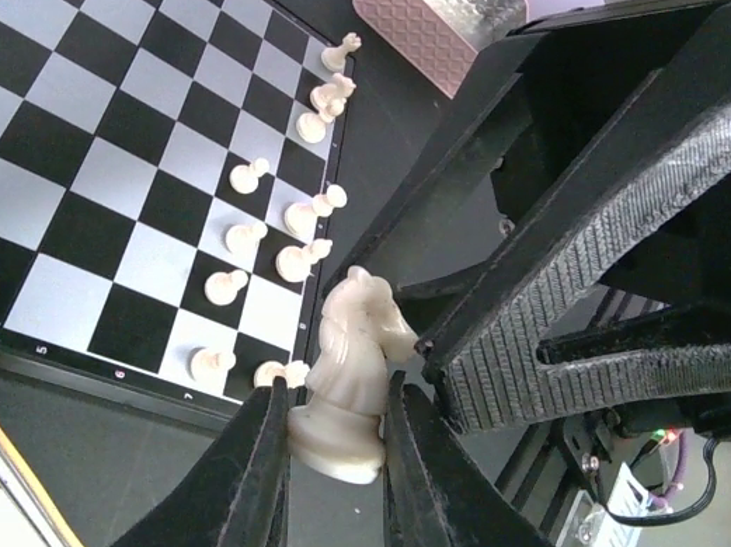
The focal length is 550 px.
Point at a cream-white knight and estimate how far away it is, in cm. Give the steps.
Pixel: (354, 368)
Edges: (324, 474), (386, 281)
Size in the image = sqrt((386 - 324)^2 + (474 - 281)^2) = 203 px
Actual size ≈ 3.3 cm
Distance from the camera = focal length * actual size / size in the image = 550 * 3.3 / 203 = 8.9 cm
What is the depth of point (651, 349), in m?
0.09
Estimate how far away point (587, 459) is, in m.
0.42
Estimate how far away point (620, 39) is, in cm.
10.9
